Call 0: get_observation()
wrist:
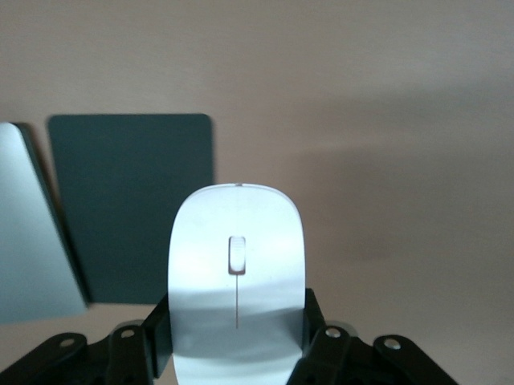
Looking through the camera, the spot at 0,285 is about 33 centimeters away.
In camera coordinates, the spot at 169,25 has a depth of 27 centimeters.
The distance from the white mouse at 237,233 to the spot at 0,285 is 35 centimeters.
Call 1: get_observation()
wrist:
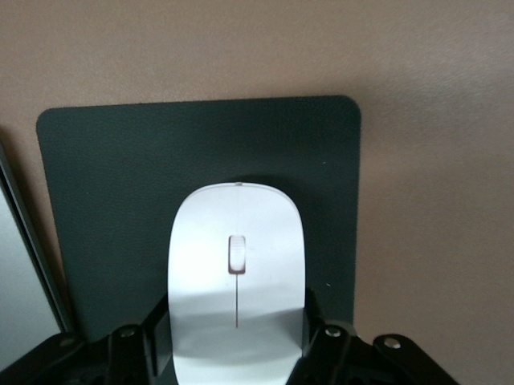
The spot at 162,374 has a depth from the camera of 19 centimeters.
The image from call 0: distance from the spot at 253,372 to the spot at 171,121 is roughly 23 centimeters
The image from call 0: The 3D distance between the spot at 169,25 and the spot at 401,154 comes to 24 centimeters.
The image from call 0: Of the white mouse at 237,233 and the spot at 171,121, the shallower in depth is the white mouse at 237,233.
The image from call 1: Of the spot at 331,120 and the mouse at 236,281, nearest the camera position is the mouse at 236,281.
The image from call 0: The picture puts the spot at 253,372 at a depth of 13 centimeters.
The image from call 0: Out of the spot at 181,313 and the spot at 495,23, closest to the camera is the spot at 181,313.
